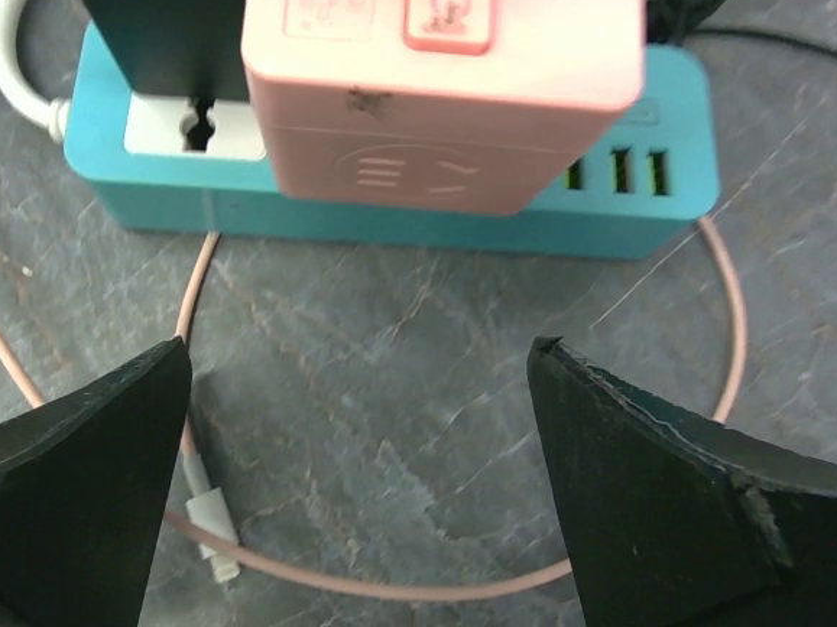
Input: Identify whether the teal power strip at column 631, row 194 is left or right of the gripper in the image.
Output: right
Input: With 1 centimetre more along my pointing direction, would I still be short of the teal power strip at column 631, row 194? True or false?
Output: true
